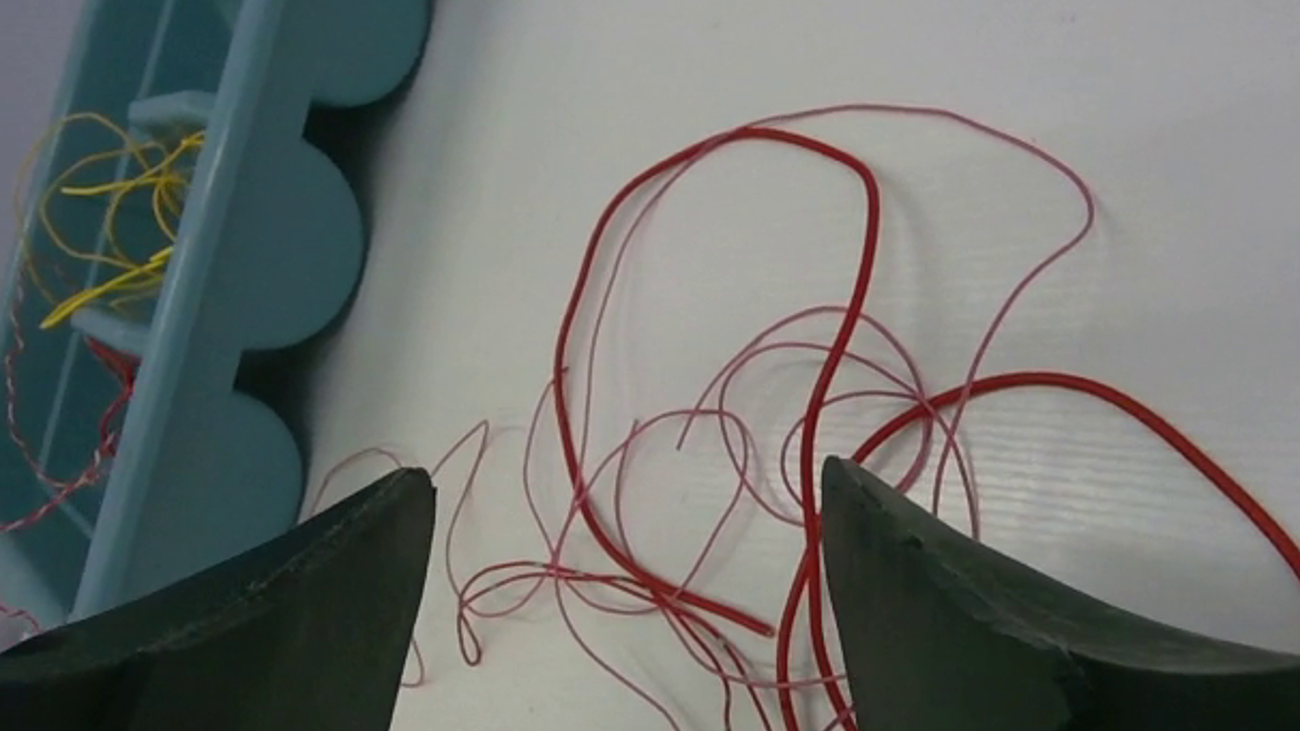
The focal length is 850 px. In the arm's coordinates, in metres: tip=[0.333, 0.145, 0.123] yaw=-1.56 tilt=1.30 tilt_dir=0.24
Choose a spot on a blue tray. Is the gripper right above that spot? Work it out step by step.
Blue tray: at (286, 217)
Spot straight below the gripper: (880, 541)
Gap right in the image ~ -0.235 m
Gap up in the image ~ 0.159 m
Image right, in the arm's axes = (cos(yaw), sin(yaw)) = (cos(-1.56), sin(-1.56)) = (0.011, -1.000)
Image up, in the arm's axes = (-sin(yaw), cos(yaw)) = (1.000, 0.011)
Move = gap right * image right + gap up * image up = -0.235 * (0.011, -1.000) + 0.159 * (1.000, 0.011) = (0.156, 0.237) m
Goal = tip + move = (0.333, 0.145) + (0.156, 0.237) = (0.489, 0.382) m
Distance to move = sqrt(0.156**2 + 0.237**2) = 0.284 m
Lined up (within 0.02 m)? 0.284 >= 0.02, so no
